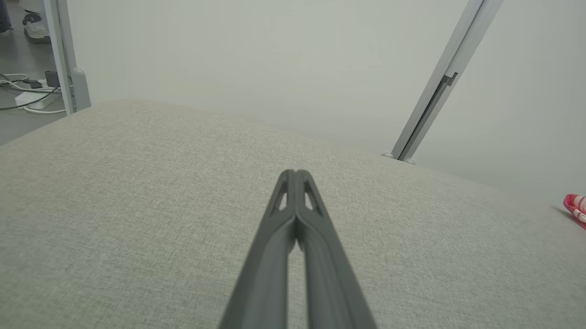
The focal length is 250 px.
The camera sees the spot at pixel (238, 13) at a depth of 0.614 m.
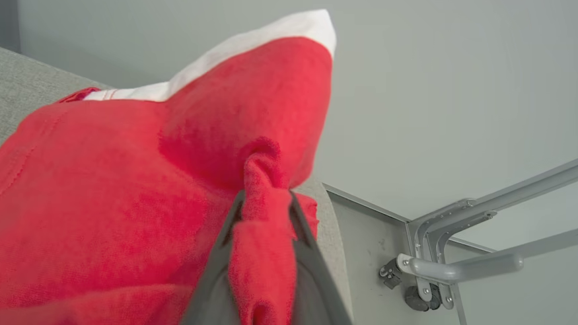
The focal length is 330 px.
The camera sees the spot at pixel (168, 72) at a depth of 0.534 m.
